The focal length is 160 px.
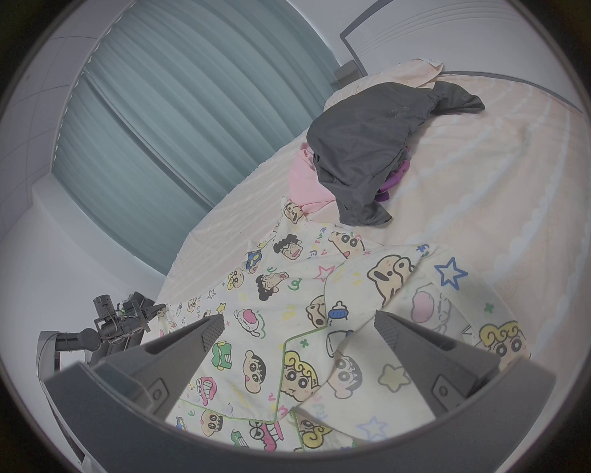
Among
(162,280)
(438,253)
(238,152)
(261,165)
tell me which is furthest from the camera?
(162,280)

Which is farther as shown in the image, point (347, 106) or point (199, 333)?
point (347, 106)

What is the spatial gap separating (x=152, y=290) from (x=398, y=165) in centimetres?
283.0

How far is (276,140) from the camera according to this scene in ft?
4.071

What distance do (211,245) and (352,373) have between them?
61.0 centimetres

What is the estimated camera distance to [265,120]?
44.48 inches

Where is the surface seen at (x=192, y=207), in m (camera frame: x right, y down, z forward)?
(-1.052, -0.298, 1.463)

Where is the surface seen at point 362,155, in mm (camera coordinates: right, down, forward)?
(100, -119, 208)

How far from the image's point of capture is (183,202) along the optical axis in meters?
1.405

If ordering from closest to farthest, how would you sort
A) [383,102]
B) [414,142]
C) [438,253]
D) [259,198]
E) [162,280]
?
[438,253] → [414,142] → [383,102] → [259,198] → [162,280]

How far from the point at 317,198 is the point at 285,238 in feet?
0.293

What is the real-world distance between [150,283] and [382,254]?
2.777 metres

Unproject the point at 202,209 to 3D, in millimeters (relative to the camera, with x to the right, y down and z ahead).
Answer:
(-958, -273, 1498)

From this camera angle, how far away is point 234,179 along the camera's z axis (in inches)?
54.20

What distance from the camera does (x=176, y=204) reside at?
1.405 m

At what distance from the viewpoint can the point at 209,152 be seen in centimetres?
119.3

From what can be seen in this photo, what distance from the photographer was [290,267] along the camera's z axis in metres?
0.209

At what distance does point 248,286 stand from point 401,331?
0.744 ft

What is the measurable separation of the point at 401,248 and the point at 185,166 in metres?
1.680

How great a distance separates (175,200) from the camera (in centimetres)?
137.7

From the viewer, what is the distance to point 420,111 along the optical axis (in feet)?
0.704

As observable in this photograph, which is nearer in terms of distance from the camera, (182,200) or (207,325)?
(207,325)

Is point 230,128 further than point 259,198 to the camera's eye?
Yes
